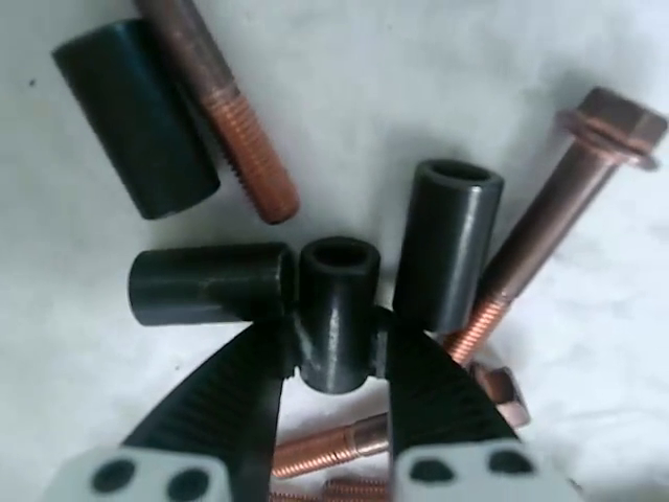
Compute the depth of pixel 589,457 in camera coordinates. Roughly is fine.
The camera is 14 cm from pixel 589,457.
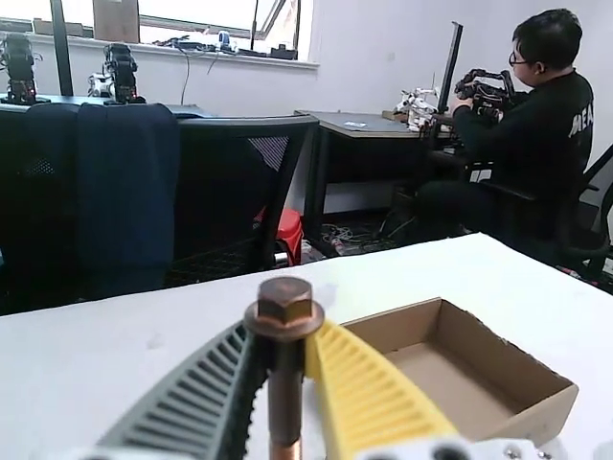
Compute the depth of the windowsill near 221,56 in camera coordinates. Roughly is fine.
The camera is 234 cm from the windowsill near 221,56.
